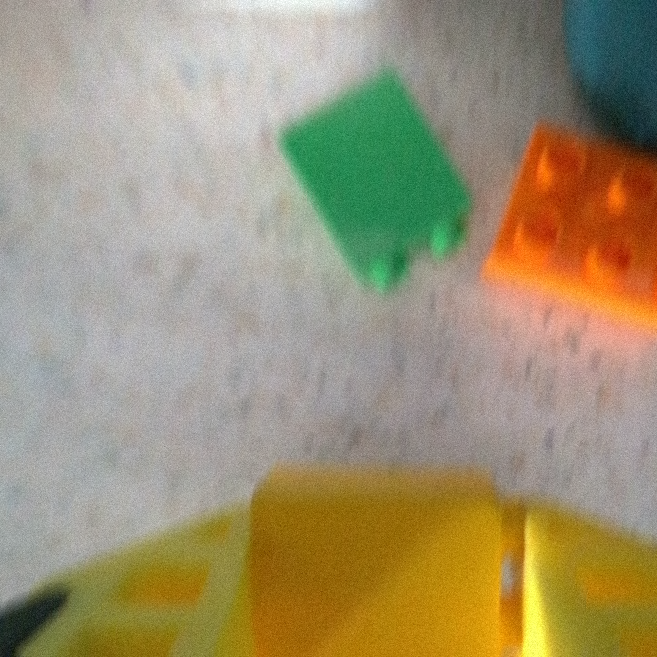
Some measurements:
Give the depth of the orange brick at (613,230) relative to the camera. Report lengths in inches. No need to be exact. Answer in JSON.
{"estimate_in": 4}
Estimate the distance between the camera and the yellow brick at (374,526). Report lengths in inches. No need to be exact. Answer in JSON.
{"estimate_in": 3}
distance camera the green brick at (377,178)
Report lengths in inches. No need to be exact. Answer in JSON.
{"estimate_in": 5}
